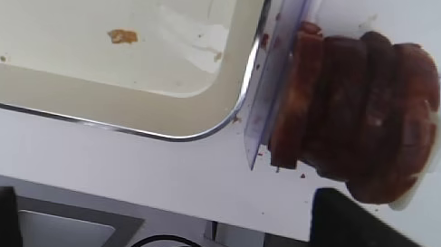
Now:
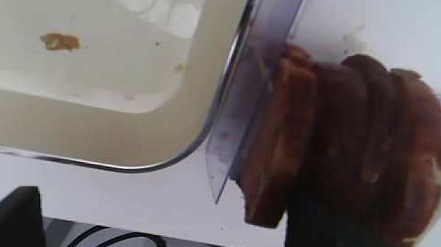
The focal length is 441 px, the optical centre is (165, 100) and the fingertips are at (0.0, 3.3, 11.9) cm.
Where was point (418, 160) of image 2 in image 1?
[413, 103]
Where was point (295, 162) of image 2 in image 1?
[305, 101]
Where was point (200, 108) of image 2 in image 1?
[235, 83]
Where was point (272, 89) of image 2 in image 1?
[291, 56]
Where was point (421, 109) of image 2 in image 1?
[415, 66]
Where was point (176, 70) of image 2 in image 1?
[215, 58]
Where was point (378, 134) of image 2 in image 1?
[379, 85]
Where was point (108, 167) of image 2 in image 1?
[160, 137]
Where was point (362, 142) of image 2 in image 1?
[365, 92]
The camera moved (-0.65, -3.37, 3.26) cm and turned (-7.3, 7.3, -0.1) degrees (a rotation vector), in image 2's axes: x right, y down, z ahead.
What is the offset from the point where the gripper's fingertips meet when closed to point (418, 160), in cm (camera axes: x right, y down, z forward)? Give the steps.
In image 1: (413, 103)
Lens distortion: small
Without the rotation = (413, 103) rotated by (7.3, -7.3, 0.1) degrees = (345, 48)
Shift in y = 48 - 160 = -112 px
Pixels from centre = 48 - 100 = -52 px
Depth = (focal length * move down - pixels from centre * move ahead) / shift = (441 * (-3.37) - (-52) * 3.26) / (-112) = (-1486.17 - (-169.52)) / (-112) = -1316.65 / (-112) = 11.8 cm
Right of the camera = (x - centre x) * depth / focal length = (418 - 165) * 11.8 / 441 = 6.8 cm
Down from the camera = (y - centre y) * depth / focal length = (160 - 100) * 11.8 / 441 = 1.6 cm
From the fingertips = (right, down, depth) - fingertips = (6.8, 1.6, 11.8) - (0.0, 3.3, 11.9) = (6.8, -1.7, -0.1) cm
Between the fingers? no
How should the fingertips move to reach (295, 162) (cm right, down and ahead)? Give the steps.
In image 1: (305, 101)
Lens distortion: small
Without the rotation = (305, 101) rotated by (7.3, -7.3, 0.1) degrees = (246, 45)
Shift in y = 45 - 162 = -117 px
Pixels from centre = 45 - 100 = -55 px
Depth = (focal length * move down - pixels from centre * move ahead) / shift = (441 * (-3.37) - (-55) * 3.26) / (-117) = (-1486.17 - (-179.3)) / (-117) = -1306.87 / (-117) = 11.2 cm
Right of the camera = (x - centre x) * depth / focal length = (295 - 165) * 11.2 / 441 = 3.3 cm
Down from the camera = (y - centre y) * depth / focal length = (162 - 100) * 11.2 / 441 = 1.6 cm
From the fingertips = (right, down, depth) - fingertips = (3.3, 1.6, 11.2) - (0.0, 3.3, 11.9) = (3.3, -1.7, -0.7) cm
Between the fingers? no
